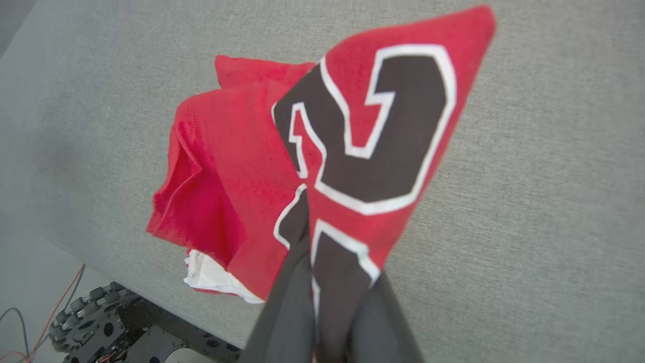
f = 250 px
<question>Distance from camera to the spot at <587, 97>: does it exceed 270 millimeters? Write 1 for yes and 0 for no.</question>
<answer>0</answer>
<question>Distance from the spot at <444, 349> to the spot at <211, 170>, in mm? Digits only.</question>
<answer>200</answer>
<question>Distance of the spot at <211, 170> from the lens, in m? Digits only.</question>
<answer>0.177</answer>
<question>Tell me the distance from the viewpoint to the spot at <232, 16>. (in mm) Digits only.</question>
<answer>255</answer>
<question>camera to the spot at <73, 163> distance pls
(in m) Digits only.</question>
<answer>0.276</answer>
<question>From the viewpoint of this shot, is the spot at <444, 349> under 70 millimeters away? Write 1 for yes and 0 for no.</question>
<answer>0</answer>
